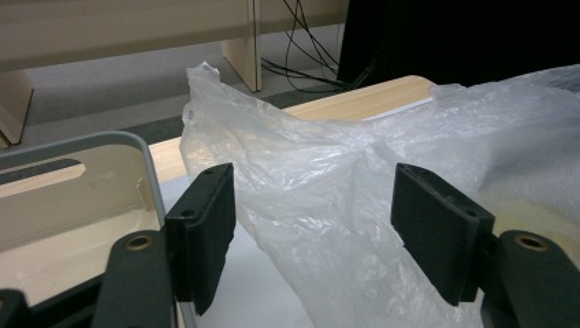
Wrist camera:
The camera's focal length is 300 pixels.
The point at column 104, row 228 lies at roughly 27.6 centimetres from the camera.
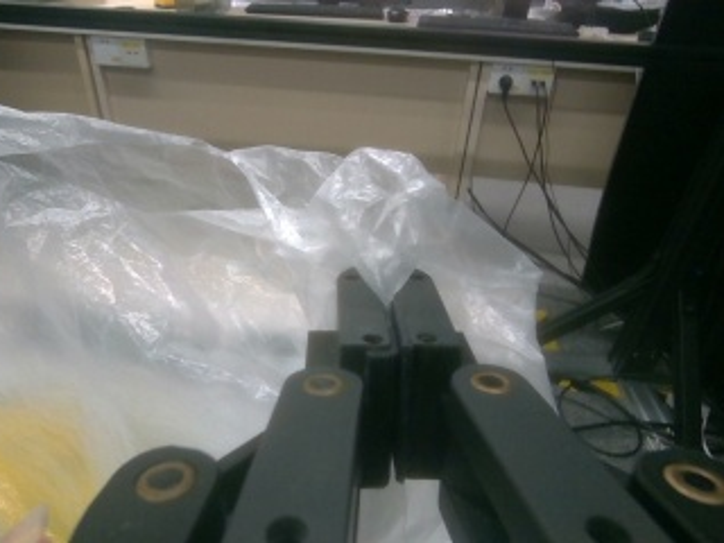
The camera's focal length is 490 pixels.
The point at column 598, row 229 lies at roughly 129.7 centimetres from the camera.
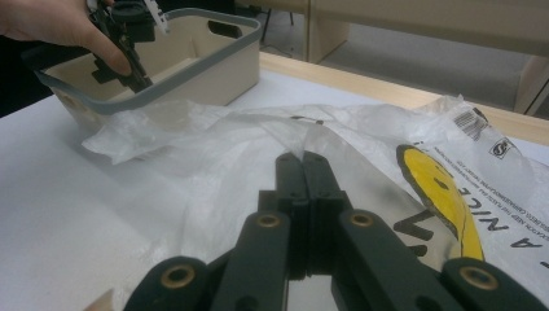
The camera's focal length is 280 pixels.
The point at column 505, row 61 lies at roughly 191.1 centimetres from the camera.
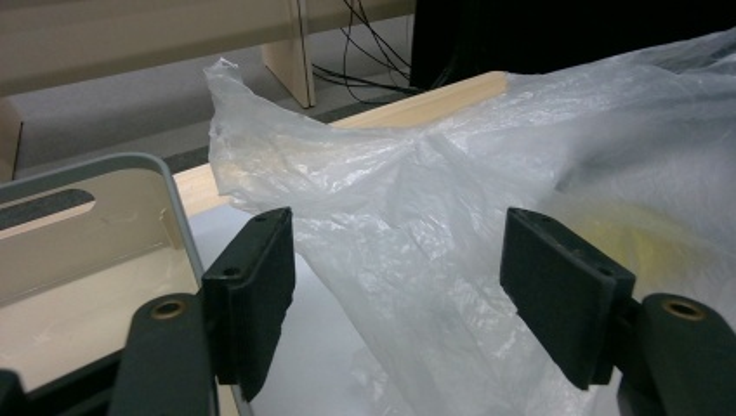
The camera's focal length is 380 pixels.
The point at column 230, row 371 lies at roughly 7.2 centimetres from the camera.
